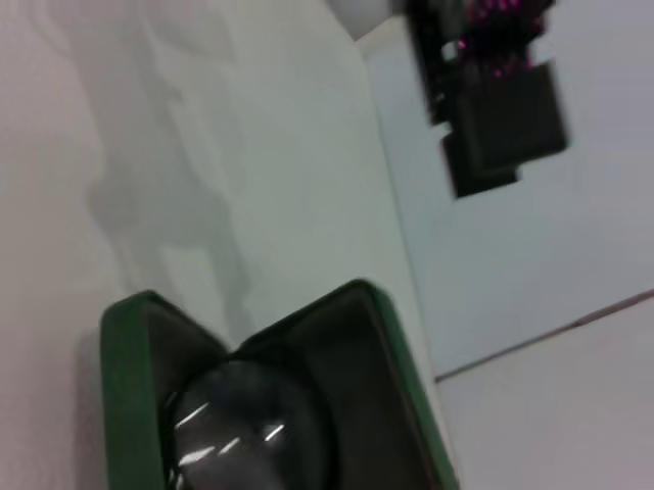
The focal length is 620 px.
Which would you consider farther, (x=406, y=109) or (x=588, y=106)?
(x=406, y=109)

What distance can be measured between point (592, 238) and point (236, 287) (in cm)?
26.1

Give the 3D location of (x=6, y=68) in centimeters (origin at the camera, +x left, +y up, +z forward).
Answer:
(11.7, 6.4, 22.4)

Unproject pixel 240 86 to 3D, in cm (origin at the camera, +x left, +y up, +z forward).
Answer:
(5.8, 10.0, 38.4)

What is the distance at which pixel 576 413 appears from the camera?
39.0 cm

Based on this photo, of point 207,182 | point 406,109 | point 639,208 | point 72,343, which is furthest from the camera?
point 406,109

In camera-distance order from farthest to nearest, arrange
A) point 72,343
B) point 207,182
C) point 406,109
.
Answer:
point 406,109 > point 207,182 > point 72,343

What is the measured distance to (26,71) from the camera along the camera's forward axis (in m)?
0.232

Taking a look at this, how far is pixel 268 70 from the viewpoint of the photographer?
1.418ft

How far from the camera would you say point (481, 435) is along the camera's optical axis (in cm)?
42.3

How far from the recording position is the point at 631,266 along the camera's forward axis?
0.402 m

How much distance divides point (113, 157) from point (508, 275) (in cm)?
30.1

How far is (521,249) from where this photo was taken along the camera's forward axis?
0.456m

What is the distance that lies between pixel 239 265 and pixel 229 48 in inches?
6.48

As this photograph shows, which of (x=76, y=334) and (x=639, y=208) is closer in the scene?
(x=76, y=334)

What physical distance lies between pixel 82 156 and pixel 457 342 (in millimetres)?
309

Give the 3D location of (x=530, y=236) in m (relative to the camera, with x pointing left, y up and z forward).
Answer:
(-0.144, 0.008, 0.455)

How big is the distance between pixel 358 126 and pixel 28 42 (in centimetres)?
35.1

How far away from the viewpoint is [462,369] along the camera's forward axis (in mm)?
451

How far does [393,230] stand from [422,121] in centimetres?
11.6

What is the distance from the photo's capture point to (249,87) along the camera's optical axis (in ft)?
1.291

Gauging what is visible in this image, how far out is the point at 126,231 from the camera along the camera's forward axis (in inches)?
9.54

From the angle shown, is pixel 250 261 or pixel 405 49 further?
pixel 405 49
